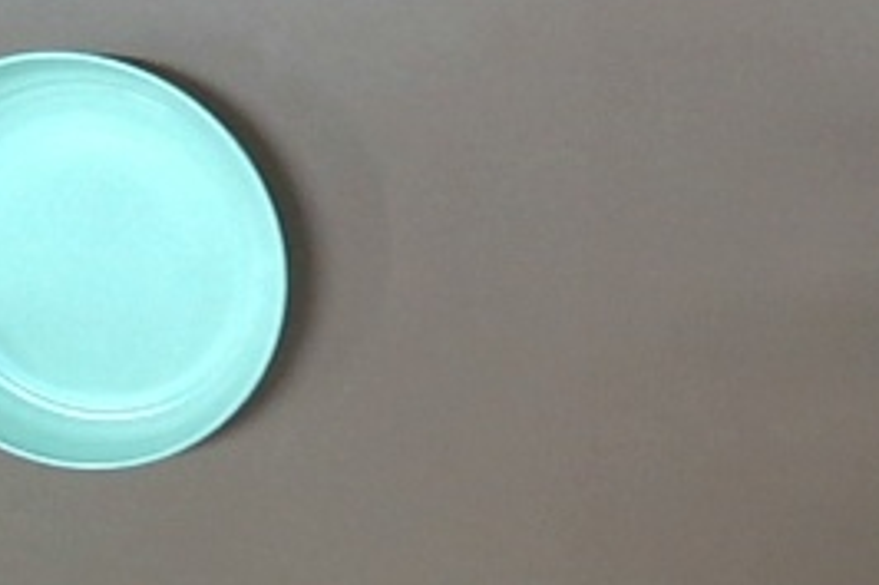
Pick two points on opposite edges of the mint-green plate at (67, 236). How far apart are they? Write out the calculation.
Physical size ≈ 19.8 cm
Opposite edges: (74, 54), (74, 467)
Size in pixels = 467 - 54 = 413 px
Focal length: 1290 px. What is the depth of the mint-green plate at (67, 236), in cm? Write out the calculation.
Depth = focal length * physical size / size in pixels = 1290 * 19.8 / 413 = 61.8 cm
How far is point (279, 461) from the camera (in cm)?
63.7
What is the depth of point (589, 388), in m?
0.62
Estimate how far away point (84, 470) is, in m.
0.64
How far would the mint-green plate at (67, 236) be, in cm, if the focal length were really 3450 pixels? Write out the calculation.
Depth = focal length * physical size / size in pixels = 3450 * 19.8 / 413 = 165.4 cm
